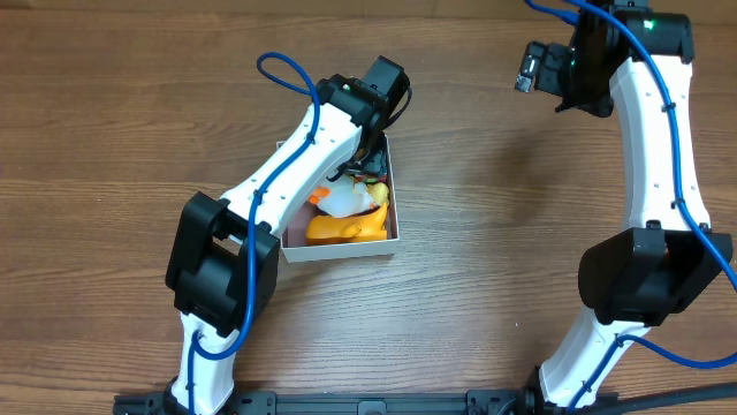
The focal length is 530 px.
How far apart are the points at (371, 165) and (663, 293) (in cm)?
41.6
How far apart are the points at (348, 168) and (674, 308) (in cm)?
44.7
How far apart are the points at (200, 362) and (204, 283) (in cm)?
13.0
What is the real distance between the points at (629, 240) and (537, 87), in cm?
30.5
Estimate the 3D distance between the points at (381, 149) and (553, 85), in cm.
25.4
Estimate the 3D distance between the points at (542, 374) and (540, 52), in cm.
43.6
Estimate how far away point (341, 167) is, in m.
0.773
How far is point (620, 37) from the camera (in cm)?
53.9
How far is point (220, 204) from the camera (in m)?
0.483
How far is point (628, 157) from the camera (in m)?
0.529
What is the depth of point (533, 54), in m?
0.725
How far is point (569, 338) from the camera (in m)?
0.639
